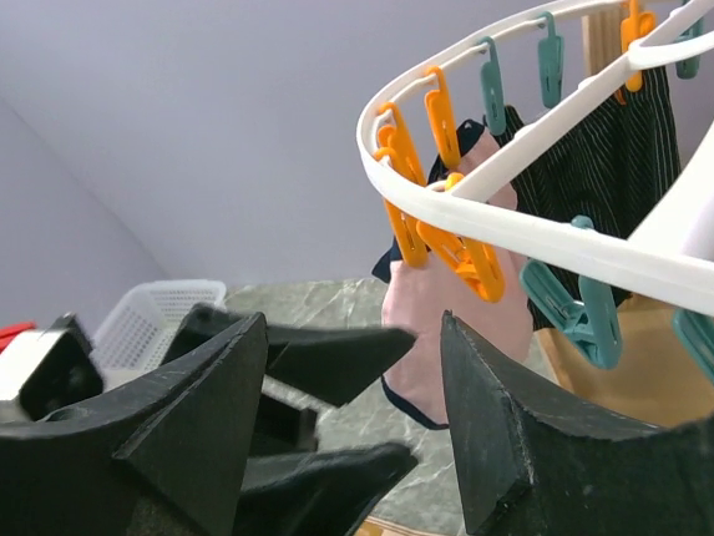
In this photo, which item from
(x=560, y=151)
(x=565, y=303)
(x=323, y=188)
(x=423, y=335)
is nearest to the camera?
(x=565, y=303)

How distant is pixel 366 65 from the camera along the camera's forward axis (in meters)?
0.625

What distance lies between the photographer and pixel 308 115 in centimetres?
70.1

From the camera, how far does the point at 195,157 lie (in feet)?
2.681

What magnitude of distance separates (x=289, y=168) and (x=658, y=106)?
51.9 cm

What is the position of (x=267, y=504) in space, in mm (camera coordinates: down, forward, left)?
(95, 197, 36)

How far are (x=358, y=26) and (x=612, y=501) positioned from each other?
0.629 m

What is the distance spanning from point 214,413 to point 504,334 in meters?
0.321

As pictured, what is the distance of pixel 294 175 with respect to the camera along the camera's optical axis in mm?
789

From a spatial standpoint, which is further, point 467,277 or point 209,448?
point 467,277

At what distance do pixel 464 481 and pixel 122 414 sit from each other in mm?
73

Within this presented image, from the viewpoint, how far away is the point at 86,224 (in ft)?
3.093

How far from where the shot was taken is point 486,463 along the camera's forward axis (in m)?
0.088

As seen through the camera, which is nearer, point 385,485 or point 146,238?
point 385,485

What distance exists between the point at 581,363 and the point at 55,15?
0.864m

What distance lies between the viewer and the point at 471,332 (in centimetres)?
12.5

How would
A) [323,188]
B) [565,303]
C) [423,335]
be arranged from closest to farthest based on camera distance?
[565,303] < [423,335] < [323,188]

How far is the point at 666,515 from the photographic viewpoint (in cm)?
4.0

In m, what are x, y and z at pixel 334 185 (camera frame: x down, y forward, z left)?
(-0.132, 0.780, 0.035)

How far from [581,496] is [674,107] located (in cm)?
64.4

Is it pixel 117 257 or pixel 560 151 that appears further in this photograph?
pixel 117 257

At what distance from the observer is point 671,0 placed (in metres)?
0.372

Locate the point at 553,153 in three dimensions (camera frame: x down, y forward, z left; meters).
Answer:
(-0.115, 0.485, -0.198)
